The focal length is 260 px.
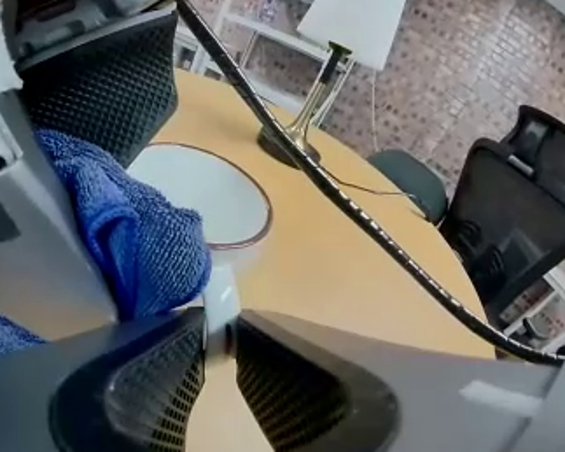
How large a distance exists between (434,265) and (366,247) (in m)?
0.172

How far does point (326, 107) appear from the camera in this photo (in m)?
2.114

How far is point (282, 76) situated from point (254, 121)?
1944 millimetres

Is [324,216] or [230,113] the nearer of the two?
[324,216]

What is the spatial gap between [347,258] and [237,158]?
21.2cm

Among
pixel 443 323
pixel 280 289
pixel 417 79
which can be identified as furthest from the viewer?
pixel 417 79

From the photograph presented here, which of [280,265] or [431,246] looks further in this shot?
[431,246]

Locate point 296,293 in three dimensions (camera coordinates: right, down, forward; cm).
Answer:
(1.4, 6.3, 25.0)

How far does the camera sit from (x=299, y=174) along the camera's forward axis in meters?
0.456

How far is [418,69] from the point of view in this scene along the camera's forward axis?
5.928ft

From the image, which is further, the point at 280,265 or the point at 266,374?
the point at 280,265

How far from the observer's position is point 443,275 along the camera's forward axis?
445 millimetres

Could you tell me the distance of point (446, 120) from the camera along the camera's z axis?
6.121 feet

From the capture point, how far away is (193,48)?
1834 millimetres

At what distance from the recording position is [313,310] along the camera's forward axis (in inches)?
9.69

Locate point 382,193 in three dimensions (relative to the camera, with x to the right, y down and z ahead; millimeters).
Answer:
(227, -69, 602)

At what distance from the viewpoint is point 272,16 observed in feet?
5.145

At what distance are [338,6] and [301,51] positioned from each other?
6.747ft

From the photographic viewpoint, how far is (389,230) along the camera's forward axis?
46.5cm

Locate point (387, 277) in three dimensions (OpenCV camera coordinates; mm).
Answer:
(137, 68, 351)

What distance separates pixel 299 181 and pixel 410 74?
2.032 meters

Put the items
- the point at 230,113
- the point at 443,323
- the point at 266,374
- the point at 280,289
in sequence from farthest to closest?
the point at 230,113 → the point at 443,323 → the point at 280,289 → the point at 266,374

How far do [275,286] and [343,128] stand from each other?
2182 millimetres
